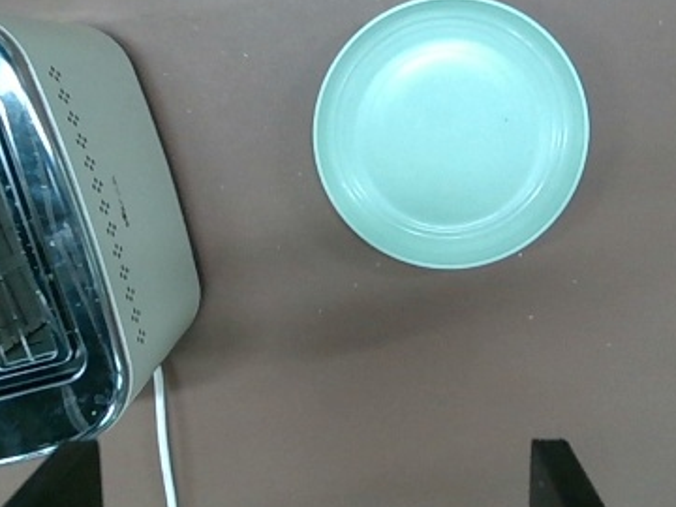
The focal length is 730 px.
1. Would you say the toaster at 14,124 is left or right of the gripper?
left
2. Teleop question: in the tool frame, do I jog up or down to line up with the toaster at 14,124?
up
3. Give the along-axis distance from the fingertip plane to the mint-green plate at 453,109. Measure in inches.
approximately 15.2 in
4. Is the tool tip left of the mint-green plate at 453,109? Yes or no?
yes
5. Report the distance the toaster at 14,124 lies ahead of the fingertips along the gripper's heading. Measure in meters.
approximately 0.216 m
